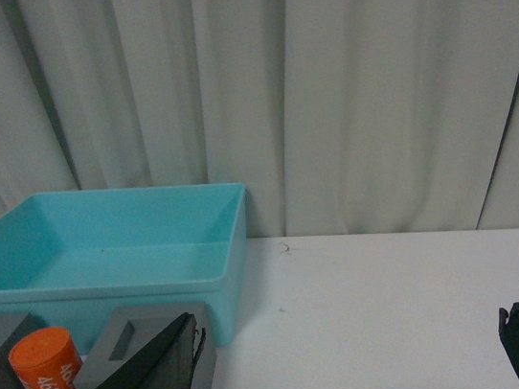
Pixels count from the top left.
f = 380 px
<question>If the hand keeps moving straight where it points, how far until the fingertips are level with the cylinder?
A: 14.2 cm B: 27.0 cm C: 98.4 cm D: 51.6 cm</question>
<answer>A</answer>
<question>What lateral offset separates the cylinder from the gripper's fingertips?
A: left: 22.7 cm B: right: 22.7 cm</question>
<answer>A</answer>
<question>Determine the vertical component, in the gripper camera image, of the cylinder's offset from the gripper's pointing line.
A: down: 19.6 cm B: up: 19.6 cm</question>
<answer>A</answer>
